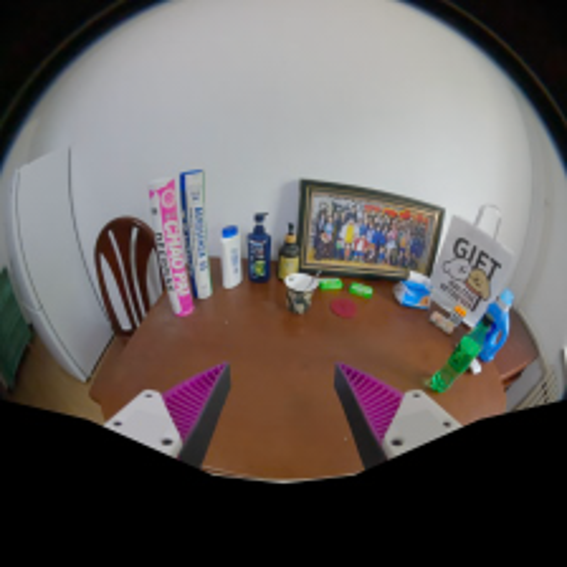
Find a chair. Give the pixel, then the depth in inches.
(127, 267), 31.2 inches
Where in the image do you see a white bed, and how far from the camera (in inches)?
white bed not visible
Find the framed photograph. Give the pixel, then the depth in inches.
(370, 231), 30.8 inches
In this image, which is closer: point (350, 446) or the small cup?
point (350, 446)
